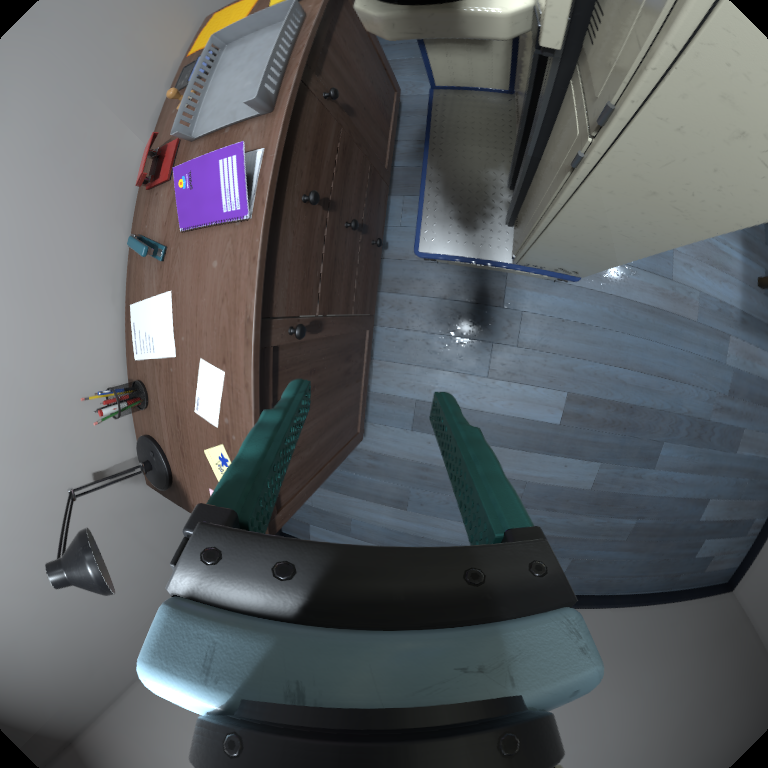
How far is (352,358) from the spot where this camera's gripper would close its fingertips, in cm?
90.0

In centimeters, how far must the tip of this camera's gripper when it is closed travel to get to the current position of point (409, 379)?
111.5

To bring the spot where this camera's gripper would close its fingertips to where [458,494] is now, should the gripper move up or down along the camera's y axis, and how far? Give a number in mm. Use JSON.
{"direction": "down", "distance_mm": 32}

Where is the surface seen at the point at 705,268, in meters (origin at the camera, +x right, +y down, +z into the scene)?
(1.426, -0.512, 0.776)

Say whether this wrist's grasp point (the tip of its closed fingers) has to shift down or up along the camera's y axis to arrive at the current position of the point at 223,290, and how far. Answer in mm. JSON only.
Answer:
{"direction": "up", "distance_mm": 182}

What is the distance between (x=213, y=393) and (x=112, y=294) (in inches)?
18.21

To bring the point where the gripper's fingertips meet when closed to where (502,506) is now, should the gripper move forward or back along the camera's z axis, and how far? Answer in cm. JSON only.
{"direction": "back", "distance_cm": 8.3}

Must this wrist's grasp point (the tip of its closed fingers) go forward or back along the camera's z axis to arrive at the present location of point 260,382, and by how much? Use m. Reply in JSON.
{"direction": "forward", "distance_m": 0.402}

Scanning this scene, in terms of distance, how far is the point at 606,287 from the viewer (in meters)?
0.968

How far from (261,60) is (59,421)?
3.199 feet

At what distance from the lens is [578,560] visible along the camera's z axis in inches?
48.01

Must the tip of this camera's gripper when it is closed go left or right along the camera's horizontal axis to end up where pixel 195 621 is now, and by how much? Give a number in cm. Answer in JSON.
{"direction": "left", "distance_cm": 2.4}

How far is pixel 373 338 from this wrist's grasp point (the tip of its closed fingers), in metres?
1.133

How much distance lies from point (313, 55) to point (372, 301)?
850 millimetres

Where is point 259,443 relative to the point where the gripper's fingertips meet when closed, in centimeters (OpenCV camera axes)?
(-3.7, 1.2, -6.6)

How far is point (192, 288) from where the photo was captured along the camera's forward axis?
530 mm

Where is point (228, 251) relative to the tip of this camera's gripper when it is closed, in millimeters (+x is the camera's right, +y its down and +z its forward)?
(-280, -252, 321)

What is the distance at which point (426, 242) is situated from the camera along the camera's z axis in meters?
0.989

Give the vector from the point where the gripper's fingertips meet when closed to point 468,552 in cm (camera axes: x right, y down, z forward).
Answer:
(2.5, 2.7, -11.0)

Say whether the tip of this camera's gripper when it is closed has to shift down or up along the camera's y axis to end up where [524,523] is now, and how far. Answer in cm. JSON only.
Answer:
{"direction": "down", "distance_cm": 3.2}
